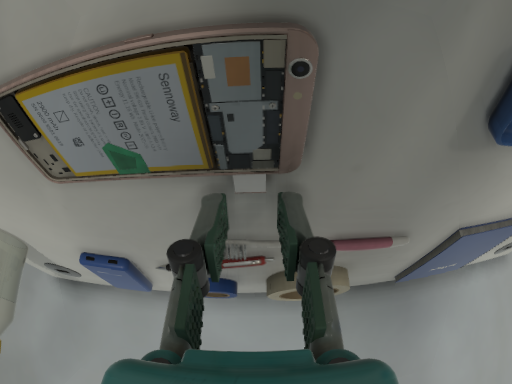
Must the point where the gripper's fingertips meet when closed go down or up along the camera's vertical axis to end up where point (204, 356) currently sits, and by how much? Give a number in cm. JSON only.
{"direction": "down", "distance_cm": 2.2}

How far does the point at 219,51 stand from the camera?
0.072 metres

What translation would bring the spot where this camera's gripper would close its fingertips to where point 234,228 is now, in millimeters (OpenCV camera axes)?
(-15, 10, 62)

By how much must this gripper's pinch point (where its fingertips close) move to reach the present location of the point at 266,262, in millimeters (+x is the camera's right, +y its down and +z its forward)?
(13, 59, 139)

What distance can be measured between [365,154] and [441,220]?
151mm

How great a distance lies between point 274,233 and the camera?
0.207 m

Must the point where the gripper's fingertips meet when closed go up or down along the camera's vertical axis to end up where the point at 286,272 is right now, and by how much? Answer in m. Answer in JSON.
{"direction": "down", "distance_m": 0.019}

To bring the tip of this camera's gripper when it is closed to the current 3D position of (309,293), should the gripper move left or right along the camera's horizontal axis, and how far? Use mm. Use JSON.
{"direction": "right", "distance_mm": 20}

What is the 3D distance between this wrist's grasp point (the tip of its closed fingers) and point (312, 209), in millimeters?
56

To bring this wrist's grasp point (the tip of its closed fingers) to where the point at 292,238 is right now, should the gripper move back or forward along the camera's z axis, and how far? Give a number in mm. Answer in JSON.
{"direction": "back", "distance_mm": 28}

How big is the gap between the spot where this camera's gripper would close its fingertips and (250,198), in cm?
2.8

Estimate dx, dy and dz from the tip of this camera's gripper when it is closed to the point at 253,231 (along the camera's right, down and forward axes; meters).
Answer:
(0.000, 0.013, 0.067)

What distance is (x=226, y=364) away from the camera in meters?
0.051

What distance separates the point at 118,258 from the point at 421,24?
0.321 meters

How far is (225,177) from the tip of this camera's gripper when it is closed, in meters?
0.030

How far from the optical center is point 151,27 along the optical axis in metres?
0.068

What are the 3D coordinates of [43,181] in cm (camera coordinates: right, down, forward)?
(-14.6, -0.7, 13.7)

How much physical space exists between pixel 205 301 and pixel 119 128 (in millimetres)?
404

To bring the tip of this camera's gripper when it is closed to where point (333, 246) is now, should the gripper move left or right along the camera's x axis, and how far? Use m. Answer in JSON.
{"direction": "right", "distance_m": 0.033}

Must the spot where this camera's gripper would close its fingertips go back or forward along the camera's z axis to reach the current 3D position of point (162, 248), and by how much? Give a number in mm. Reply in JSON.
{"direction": "forward", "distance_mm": 101}
